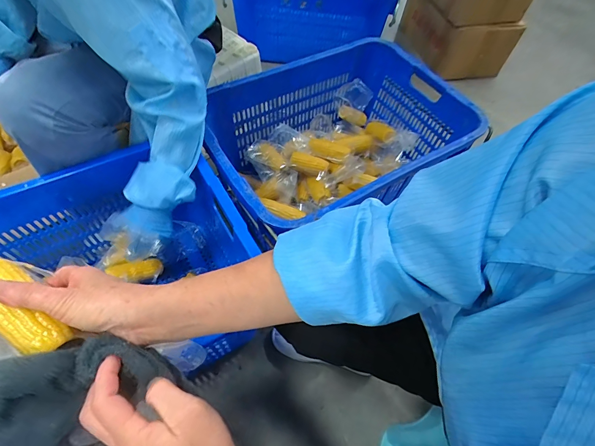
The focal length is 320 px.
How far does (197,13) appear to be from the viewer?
27.33 inches

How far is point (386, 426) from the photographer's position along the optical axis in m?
0.68

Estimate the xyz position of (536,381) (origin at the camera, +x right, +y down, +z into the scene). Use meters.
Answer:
(0.146, 0.097, 0.198)

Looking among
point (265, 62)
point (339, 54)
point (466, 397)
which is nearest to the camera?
point (466, 397)

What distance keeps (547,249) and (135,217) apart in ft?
1.96

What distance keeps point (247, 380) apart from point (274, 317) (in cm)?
48.8

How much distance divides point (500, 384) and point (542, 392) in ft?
0.10

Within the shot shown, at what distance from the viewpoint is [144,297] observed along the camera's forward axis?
280 millimetres

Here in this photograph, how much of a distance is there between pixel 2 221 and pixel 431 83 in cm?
102.4

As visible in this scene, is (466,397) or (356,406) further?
(356,406)

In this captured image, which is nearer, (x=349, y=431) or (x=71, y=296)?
(x=71, y=296)

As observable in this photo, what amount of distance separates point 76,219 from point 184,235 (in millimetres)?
246

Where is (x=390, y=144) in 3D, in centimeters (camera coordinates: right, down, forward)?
(29.3, -24.9, 102.1)

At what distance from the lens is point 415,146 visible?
0.99 metres

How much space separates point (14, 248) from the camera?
661mm

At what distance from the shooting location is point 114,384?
25.9 centimetres

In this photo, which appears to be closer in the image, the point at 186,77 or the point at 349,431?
the point at 186,77

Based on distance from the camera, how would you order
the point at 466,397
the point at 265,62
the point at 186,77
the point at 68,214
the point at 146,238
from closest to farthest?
the point at 466,397, the point at 186,77, the point at 146,238, the point at 68,214, the point at 265,62

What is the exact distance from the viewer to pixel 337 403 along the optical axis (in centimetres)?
70.3

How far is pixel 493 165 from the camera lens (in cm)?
21.5

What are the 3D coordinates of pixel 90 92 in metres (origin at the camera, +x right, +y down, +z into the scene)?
(-0.361, -0.228, 0.564)

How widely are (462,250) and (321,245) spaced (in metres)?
0.13

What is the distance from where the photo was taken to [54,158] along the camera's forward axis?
1.890 feet
